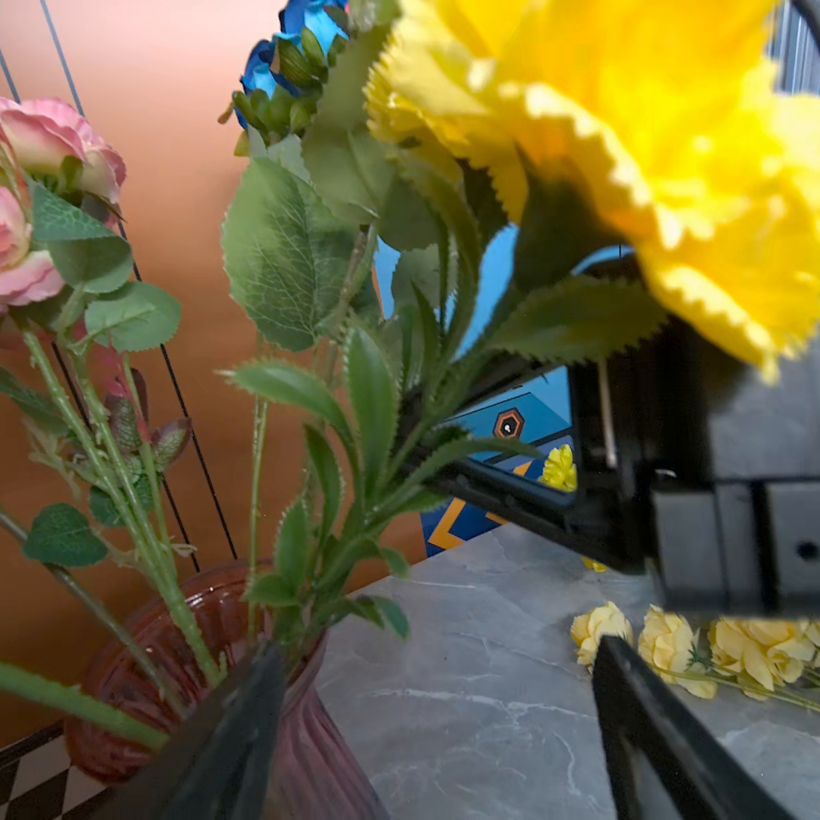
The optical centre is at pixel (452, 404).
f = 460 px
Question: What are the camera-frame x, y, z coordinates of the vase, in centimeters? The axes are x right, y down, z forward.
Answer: (-5.7, 16.0, 20.8)

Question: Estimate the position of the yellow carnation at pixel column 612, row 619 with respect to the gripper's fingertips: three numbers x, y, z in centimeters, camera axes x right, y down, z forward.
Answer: (14.2, 11.8, 28.5)

